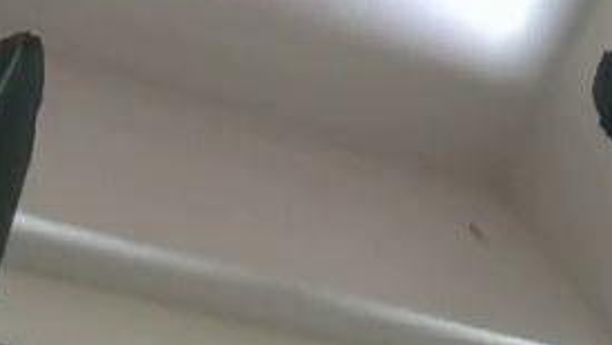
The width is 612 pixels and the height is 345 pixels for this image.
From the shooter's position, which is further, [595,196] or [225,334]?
[595,196]

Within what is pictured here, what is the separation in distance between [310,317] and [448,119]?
169 millimetres

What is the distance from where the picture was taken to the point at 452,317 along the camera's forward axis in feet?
0.792

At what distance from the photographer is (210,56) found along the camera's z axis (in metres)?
0.331

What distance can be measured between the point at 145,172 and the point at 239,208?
0.115 feet

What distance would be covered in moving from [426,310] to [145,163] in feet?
0.357

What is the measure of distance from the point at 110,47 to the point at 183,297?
0.153 m

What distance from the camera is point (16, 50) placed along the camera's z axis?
0.114 metres

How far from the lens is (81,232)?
202 millimetres

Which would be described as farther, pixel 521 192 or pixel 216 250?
pixel 521 192

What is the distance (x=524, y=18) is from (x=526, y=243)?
4.28 inches

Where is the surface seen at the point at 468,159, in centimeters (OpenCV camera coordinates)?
(8.0, -0.7, 36.4)

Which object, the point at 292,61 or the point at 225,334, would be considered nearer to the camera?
the point at 225,334

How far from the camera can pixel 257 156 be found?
29.9 cm

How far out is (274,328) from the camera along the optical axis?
0.723 feet

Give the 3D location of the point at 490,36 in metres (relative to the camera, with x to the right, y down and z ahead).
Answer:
(0.089, -0.065, 0.348)

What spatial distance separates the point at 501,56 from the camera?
0.353 m

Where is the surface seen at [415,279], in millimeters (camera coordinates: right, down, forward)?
(37, 36, 256)

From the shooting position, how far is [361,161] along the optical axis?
338 mm

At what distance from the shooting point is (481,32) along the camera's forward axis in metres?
0.347

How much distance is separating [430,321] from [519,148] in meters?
0.149
